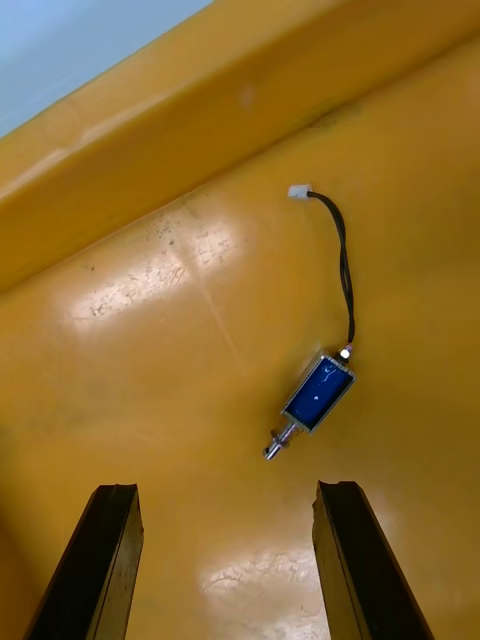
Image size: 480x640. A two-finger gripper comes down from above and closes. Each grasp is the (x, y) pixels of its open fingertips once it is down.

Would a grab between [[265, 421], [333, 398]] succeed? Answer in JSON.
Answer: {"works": false, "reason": "finger_hits_object"}

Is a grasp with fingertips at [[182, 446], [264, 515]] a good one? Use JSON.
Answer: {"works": false, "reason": "misses"}

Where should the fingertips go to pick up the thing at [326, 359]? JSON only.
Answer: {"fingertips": [[267, 374], [342, 427]]}

